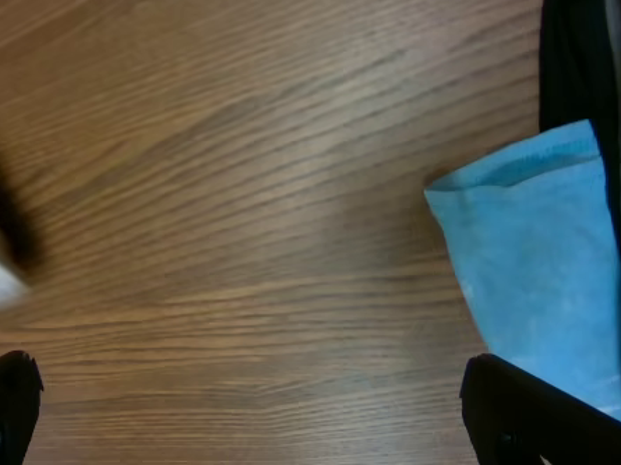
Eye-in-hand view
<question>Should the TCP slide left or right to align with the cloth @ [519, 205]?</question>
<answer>Right!</answer>
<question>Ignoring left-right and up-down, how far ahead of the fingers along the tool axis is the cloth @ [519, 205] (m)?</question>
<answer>Roughly 0.150 m ahead of the tips.</answer>
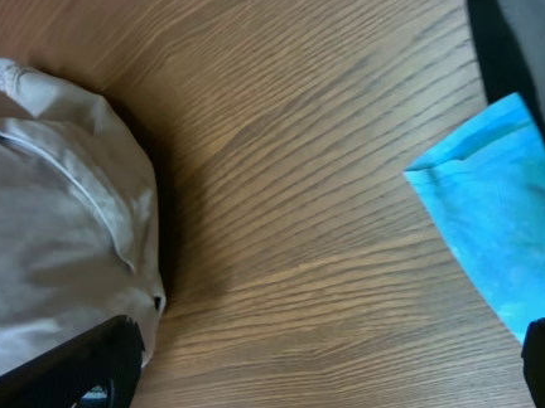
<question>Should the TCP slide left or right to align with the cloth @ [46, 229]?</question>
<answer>Left!</answer>
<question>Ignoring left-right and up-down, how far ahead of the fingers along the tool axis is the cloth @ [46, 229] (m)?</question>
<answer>Roughly 0.154 m ahead of the tips.</answer>
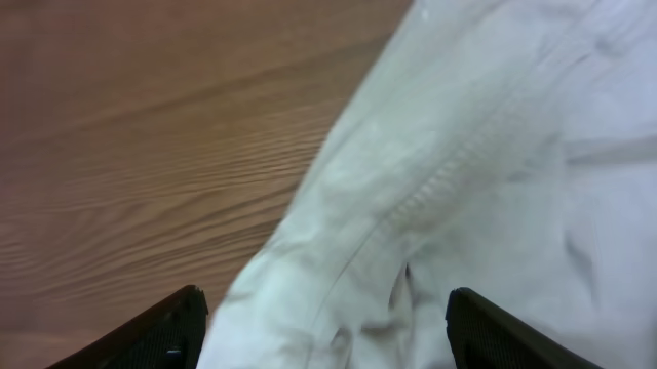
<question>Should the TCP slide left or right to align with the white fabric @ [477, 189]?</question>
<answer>Right!</answer>
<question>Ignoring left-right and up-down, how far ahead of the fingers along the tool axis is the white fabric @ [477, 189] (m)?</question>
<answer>Roughly 0.123 m ahead of the tips.</answer>
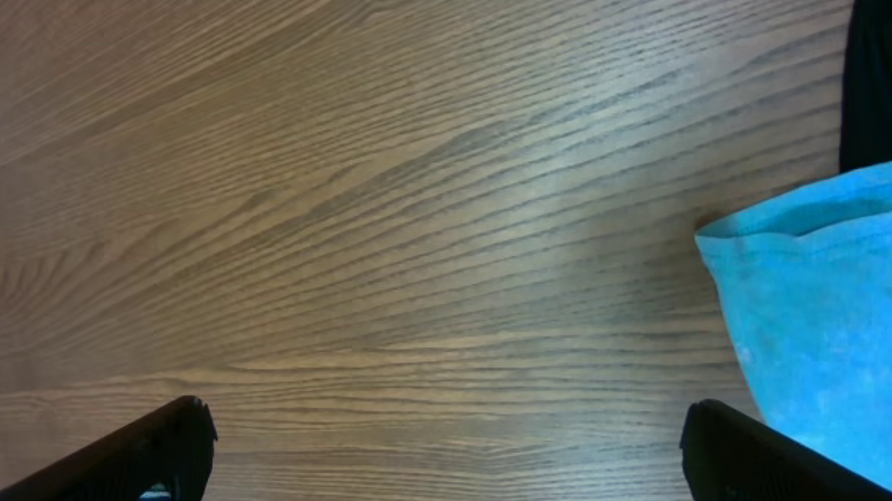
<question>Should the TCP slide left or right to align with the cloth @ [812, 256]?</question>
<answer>Right!</answer>
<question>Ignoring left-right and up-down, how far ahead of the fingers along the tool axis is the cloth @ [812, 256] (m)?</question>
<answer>Roughly 0.132 m ahead of the tips.</answer>
